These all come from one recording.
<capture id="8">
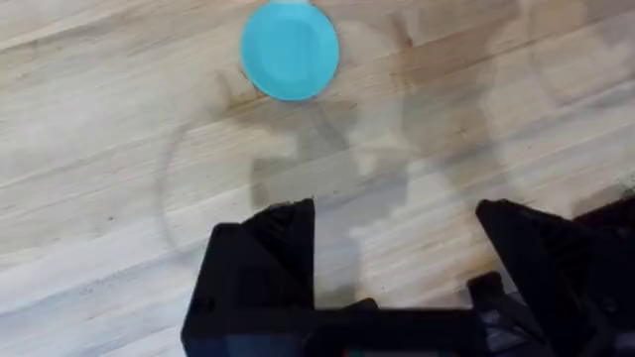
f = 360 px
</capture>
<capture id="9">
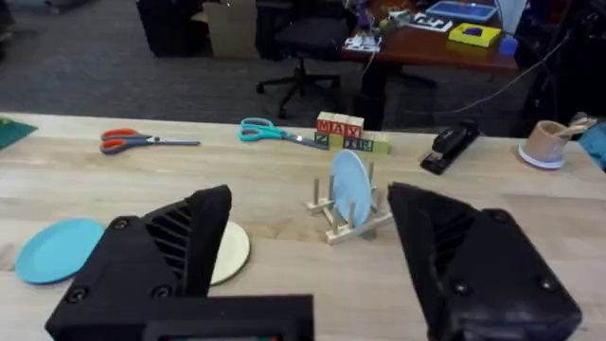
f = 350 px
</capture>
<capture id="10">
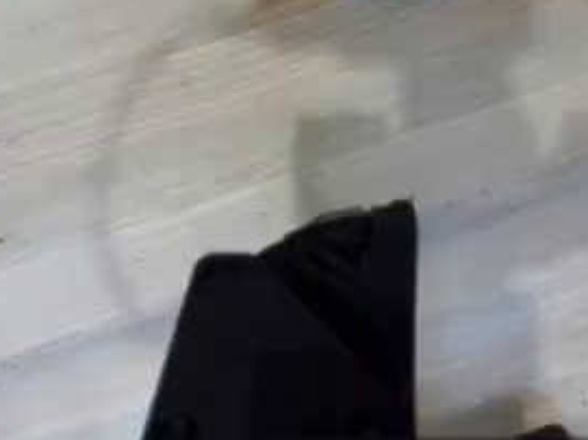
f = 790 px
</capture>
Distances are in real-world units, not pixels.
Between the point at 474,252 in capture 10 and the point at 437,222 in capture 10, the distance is 1.1 in.
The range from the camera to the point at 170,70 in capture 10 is 17.7 in.
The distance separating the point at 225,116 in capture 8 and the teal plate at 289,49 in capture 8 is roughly 4.3 in.
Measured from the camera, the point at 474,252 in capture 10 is 18.0 in away.
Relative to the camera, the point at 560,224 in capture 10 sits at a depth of 17.7 in.
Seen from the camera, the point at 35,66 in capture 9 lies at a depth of 128.2 in.
